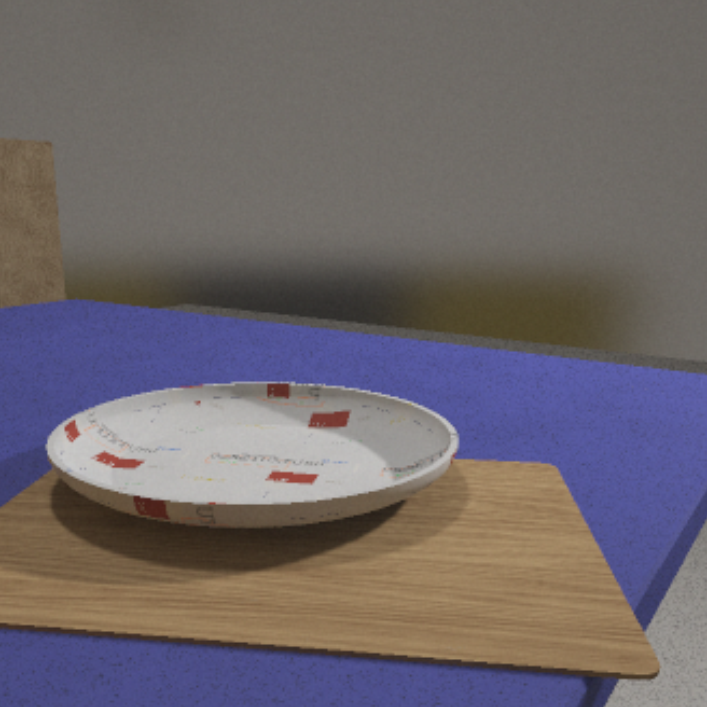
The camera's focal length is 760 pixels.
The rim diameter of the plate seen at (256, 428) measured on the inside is 8.0 inches.
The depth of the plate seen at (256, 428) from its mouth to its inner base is 0.8 inches.
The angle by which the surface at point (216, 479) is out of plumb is 90 degrees.
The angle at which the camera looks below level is 11 degrees.
